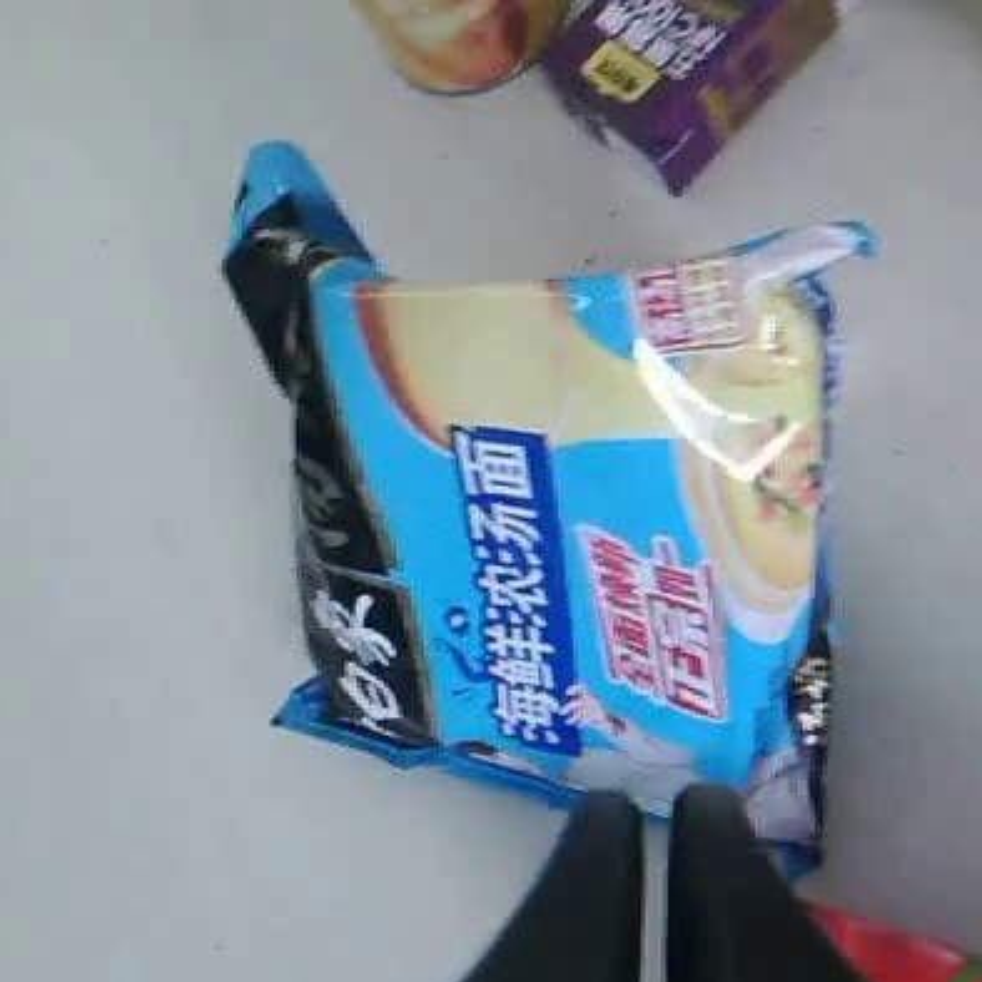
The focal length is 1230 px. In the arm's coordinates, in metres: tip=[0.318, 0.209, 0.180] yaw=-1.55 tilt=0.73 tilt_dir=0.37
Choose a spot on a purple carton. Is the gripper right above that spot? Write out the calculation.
Purple carton: pixel (664, 76)
Going straight down, the gripper lands at: (852, 918)
Gap right in the picture ≈ -0.047 m
Gap up in the picture ≈ 0.228 m
Picture right, in the arm's axes = (cos(yaw), sin(yaw)) = (cos(-1.55), sin(-1.55)) = (0.021, -1.000)
Picture up, in the arm's axes = (-sin(yaw), cos(yaw)) = (1.000, 0.021)
Move = gap right · picture right + gap up · picture up = -0.047 · (0.021, -1.000) + 0.228 · (1.000, 0.021) = (0.227, 0.052) m
New position = tip + move = (0.318, 0.209) + (0.227, 0.052) = (0.545, 0.261) m
Distance to move = √(0.227² + 0.052²) = 0.233 m
Lined up (within 0.02 m)? 0.233 ≥ 0.02, so no
